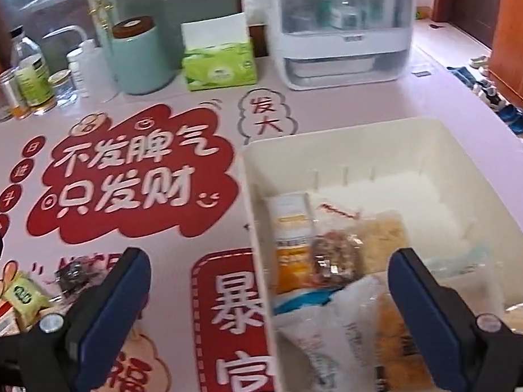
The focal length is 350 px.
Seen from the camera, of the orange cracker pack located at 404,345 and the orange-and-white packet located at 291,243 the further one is the orange-and-white packet.
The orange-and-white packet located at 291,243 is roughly 3.9 centimeters across.
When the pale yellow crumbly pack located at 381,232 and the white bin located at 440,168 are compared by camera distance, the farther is the white bin.
